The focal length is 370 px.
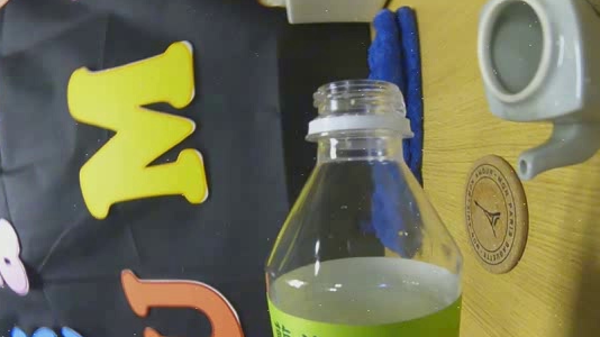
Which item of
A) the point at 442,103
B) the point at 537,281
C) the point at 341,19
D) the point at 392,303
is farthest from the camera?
the point at 341,19

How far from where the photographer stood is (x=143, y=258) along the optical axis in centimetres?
74.5

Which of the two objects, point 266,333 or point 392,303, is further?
point 266,333

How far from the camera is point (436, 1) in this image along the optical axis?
34.7 cm

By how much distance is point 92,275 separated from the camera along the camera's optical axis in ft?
2.53

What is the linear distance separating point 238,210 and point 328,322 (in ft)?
2.11

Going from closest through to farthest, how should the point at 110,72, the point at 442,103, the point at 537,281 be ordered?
the point at 537,281 < the point at 442,103 < the point at 110,72

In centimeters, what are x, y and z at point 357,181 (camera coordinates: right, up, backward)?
(1.6, -0.4, -9.9)

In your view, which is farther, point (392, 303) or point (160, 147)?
point (160, 147)

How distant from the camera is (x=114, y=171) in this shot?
734mm

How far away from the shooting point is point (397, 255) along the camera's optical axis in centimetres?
8.6

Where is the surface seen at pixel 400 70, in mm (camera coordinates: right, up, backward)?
(112, 139, -408)

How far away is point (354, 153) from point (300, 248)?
0.112 feet

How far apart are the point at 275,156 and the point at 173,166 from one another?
217 millimetres

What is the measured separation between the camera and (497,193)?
9.67 inches

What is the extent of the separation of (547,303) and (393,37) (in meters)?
0.37

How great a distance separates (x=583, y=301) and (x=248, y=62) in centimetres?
70.2

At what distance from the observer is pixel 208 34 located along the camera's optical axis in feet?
2.33

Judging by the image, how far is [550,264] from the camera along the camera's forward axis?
180 mm

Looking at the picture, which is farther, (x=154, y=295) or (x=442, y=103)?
(x=154, y=295)

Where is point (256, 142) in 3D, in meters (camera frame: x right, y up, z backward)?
(-0.084, 0.060, -0.698)

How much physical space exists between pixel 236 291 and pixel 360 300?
698 mm

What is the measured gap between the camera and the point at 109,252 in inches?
29.91
